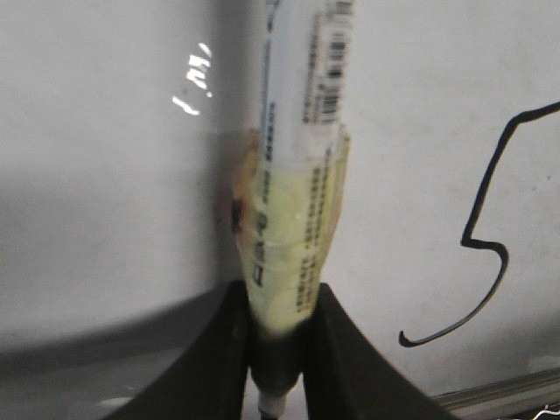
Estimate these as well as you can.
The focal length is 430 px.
Looking through the camera, the marker at (297, 219) is about 8.3 centimeters away.
The photo places point (256, 146) at a depth of 9.3 centimeters.
Of point (13, 220) and point (452, 94), the more remote from the camera is point (452, 94).
Looking at point (500, 279) and point (486, 102), what sits nearer the lens is point (486, 102).
